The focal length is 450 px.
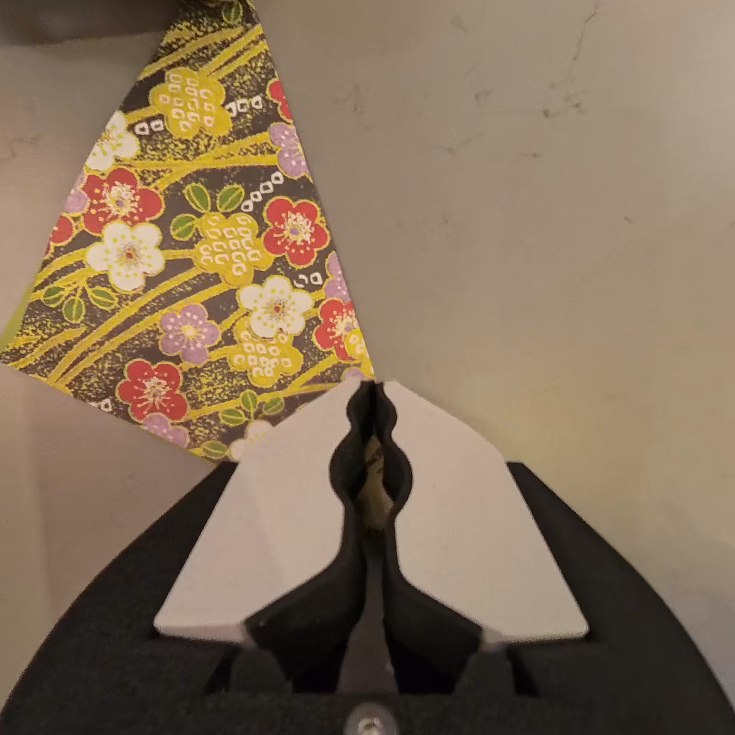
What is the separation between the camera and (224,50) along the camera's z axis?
156 mm

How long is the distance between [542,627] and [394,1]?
0.608 feet

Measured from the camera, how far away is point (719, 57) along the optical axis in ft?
0.545

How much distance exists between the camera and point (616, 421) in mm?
149

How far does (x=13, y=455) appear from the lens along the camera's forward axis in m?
0.137

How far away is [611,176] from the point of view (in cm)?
15.9

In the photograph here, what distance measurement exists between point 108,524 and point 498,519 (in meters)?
0.122

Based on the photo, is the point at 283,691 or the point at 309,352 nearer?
the point at 283,691

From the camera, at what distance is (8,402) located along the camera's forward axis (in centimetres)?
13.9

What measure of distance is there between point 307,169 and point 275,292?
0.135 feet

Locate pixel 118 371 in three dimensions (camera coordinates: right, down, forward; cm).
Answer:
(-7.7, 0.2, 14.2)

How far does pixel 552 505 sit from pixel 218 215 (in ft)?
0.423

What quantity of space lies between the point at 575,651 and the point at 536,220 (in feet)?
0.444

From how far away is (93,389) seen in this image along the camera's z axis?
0.461 ft

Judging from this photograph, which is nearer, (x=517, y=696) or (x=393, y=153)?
(x=517, y=696)

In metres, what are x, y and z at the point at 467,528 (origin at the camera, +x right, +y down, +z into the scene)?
(0.018, 0.029, 0.076)

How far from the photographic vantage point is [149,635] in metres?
0.058

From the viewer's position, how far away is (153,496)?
0.138 metres

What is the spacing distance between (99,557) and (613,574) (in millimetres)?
143

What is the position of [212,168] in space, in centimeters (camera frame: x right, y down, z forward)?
(-4.8, -6.1, 15.1)
